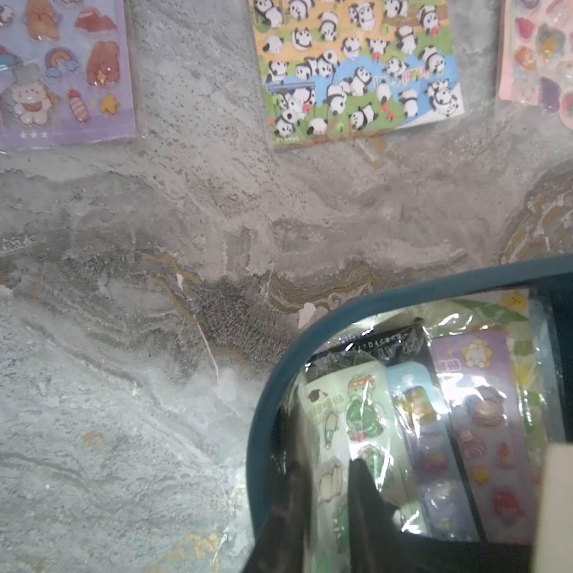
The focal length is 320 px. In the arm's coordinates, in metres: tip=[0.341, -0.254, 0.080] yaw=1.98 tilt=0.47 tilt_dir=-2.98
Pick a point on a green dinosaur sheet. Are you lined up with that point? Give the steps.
Green dinosaur sheet: pixel (366, 411)
Going straight down, the gripper lands at: (311, 400)
Error right in the picture: about 0.022 m
Error up in the picture: about 0.003 m
Picture right, in the arm's axes = (cos(yaw), sin(yaw)) = (cos(1.98), sin(1.98)) = (-0.398, 0.917)
Picture up, in the arm's axes = (-sin(yaw), cos(yaw)) = (-0.917, -0.398)
Move = error right * picture right + error up * picture up = 0.022 * (-0.398, 0.917) + 0.003 * (-0.917, -0.398) = (-0.012, 0.019) m
Target = tip + move = (0.341, -0.254) + (-0.012, 0.019) = (0.329, -0.235) m
Distance to move = sqrt((-0.012)^2 + 0.019^2) = 0.022 m
Lined up (within 0.02 m)? 0.022 >= 0.02, so no
